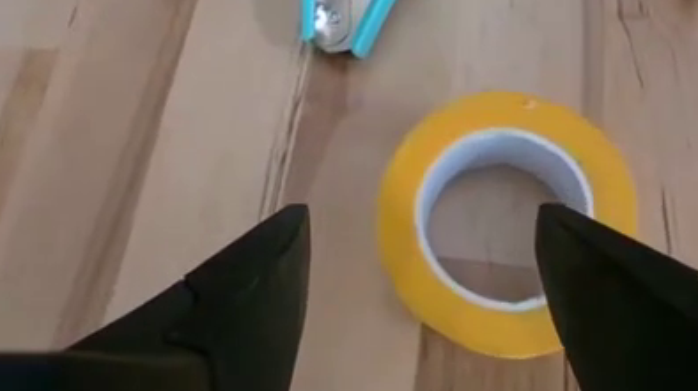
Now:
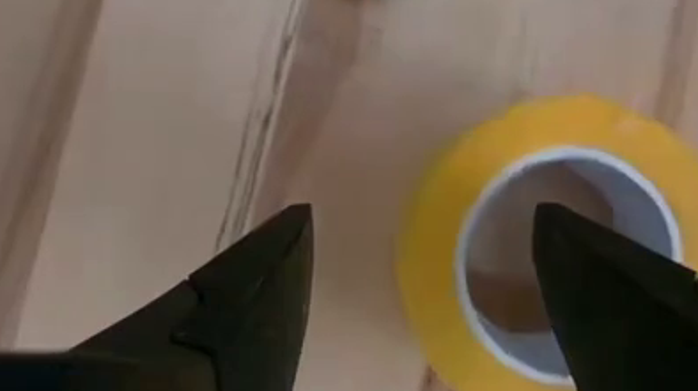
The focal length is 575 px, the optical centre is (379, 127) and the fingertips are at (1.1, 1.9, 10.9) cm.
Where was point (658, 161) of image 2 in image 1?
[561, 130]
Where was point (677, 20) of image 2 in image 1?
[586, 51]
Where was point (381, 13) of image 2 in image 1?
[363, 77]
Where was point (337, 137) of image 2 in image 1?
[336, 164]
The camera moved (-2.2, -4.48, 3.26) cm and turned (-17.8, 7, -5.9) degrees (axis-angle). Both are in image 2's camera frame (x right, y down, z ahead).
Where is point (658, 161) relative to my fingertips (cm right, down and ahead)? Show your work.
Same point in image 1: (561, 130)
Lens distortion: small
With the camera's turn undone = (561, 130) rotated by (17.8, -7, 5.9) degrees = (500, -36)
Shift in y = -36 - 161 = -197 px
Pixels from centre = -36 - 127 = -163 px
Depth = (focal length * move down - pixels from centre * move ahead) / shift = (575 * (-4.48) - (-163) * 3.26) / (-197) = (-2576 - (-531.38)) / (-197) = -2044.62 / (-197) = 10.4 cm
Right of the camera = (x - centre x) * depth / focal length = (658 - 379) * 10.4 / 575 = 5.0 cm
Down from the camera = (y - centre y) * depth / focal length = (161 - 127) * 10.4 / 575 = 0.6 cm
Offset = (right, down, depth) - fingertips = (5.0, 0.6, 10.4) - (1.1, 1.9, 10.9) = (3.9, -1.3, -0.5) cm
Is that point where the fingertips would close? maybe
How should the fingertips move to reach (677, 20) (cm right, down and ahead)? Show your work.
Same point in image 1: (586, 51)
Lens distortion: small
With the camera's turn undone = (586, 51) rotated by (17.8, -7, 5.9) degrees = (540, -118)
Shift in y = -118 - 20 = -138 px
Pixels from centre = -118 - 127 = -245 px
Depth = (focal length * move down - pixels from centre * move ahead) / shift = (575 * (-4.48) - (-245) * 3.26) / (-138) = (-2576 - (-798.7)) / (-138) = -1777.3 / (-138) = 12.9 cm
Right of the camera = (x - centre x) * depth / focal length = (677 - 379) * 12.9 / 575 = 6.7 cm
Down from the camera = (y - centre y) * depth / focal length = (20 - 127) * 12.9 / 575 = -2.4 cm
Offset = (right, down, depth) - fingertips = (6.7, -2.4, 12.9) - (1.1, 1.9, 10.9) = (5.6, -4.3, 2.0) cm
Is that point where the fingertips would close? no
